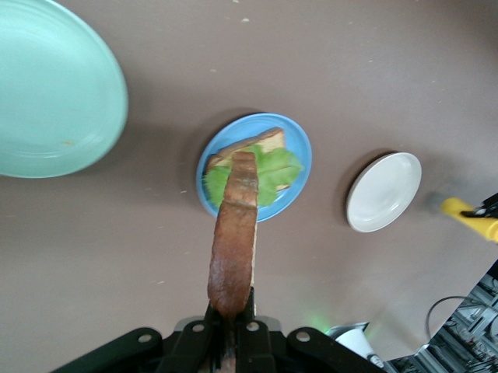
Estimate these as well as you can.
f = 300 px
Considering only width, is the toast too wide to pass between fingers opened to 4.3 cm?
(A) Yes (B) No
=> (B) No
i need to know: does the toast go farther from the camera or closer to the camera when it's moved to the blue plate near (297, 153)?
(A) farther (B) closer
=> (A) farther
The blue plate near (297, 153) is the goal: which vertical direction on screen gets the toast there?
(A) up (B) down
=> (A) up
